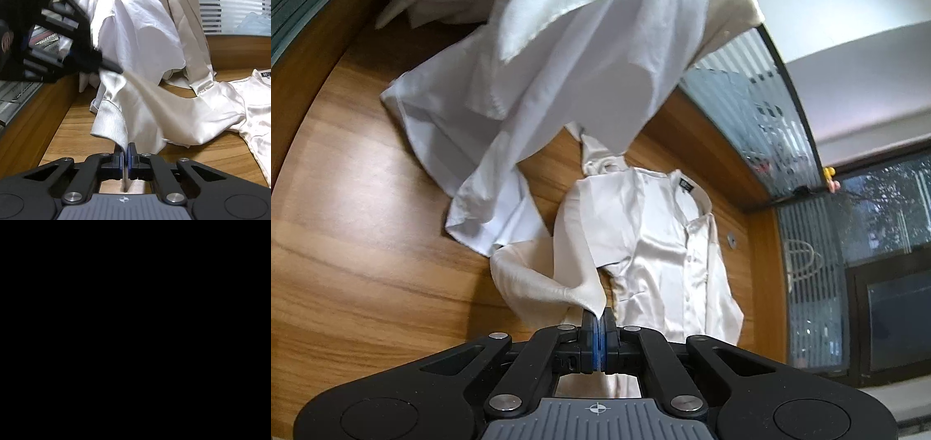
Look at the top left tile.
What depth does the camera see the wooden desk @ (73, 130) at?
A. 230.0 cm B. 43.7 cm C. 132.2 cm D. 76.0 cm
B. 43.7 cm

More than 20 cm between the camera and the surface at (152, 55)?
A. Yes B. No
A. Yes

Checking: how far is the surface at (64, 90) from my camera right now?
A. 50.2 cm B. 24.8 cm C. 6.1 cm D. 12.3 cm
A. 50.2 cm

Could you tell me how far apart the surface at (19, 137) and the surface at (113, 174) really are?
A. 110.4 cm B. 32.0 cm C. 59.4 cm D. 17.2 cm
B. 32.0 cm

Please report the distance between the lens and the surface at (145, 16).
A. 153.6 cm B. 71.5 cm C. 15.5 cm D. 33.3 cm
D. 33.3 cm

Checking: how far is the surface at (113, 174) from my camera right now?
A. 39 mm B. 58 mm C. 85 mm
C. 85 mm

